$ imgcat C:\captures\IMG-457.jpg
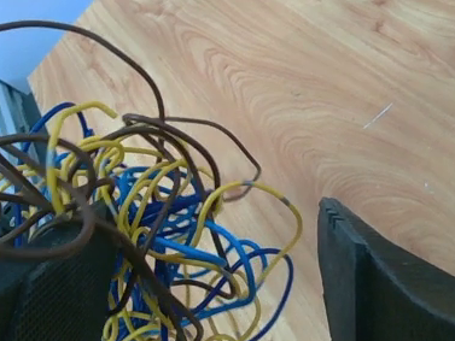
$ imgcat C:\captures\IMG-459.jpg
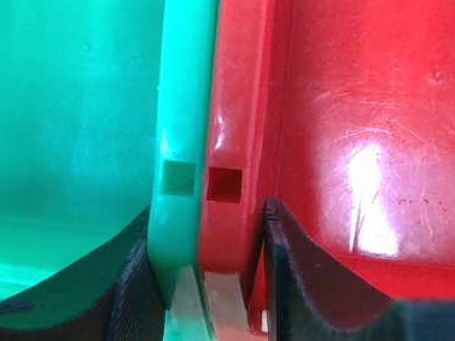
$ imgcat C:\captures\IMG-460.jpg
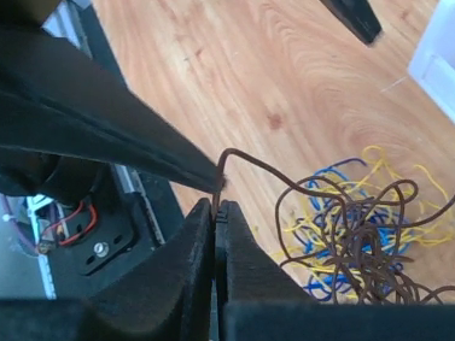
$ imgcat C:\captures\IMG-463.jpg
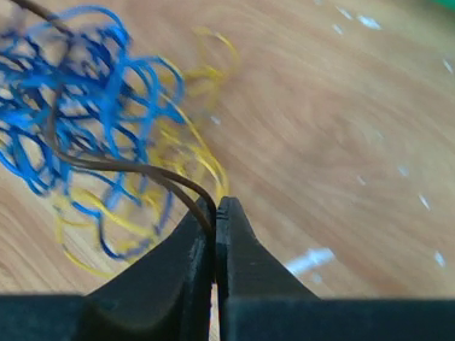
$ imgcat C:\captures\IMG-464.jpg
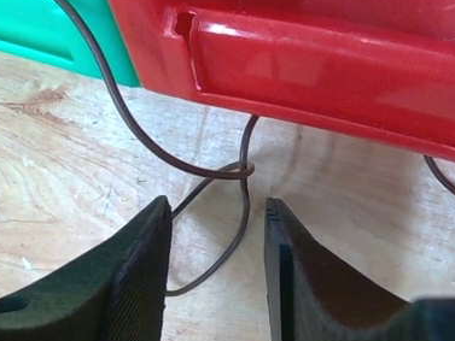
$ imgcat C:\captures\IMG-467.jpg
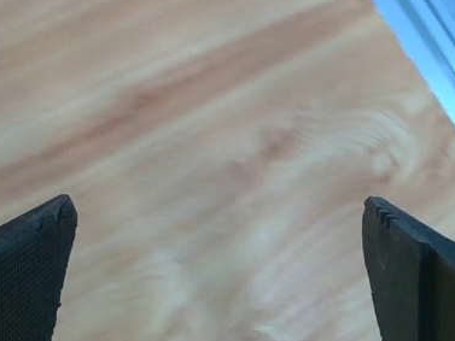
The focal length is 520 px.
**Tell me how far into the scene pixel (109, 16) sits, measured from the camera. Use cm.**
Around 27.0 cm

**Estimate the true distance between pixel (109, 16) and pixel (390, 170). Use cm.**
Around 17.2 cm

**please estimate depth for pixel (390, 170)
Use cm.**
Around 28.3 cm

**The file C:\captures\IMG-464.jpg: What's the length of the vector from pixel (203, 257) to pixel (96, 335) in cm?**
Around 9.8 cm

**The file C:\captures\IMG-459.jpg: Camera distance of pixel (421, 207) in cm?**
Around 17.4 cm

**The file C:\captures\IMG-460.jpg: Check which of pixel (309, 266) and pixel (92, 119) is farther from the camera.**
Pixel (309, 266)

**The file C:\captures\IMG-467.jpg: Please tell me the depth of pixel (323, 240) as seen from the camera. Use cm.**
Around 27.0 cm

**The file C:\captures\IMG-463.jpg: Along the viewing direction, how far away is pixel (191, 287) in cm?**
Around 8.5 cm

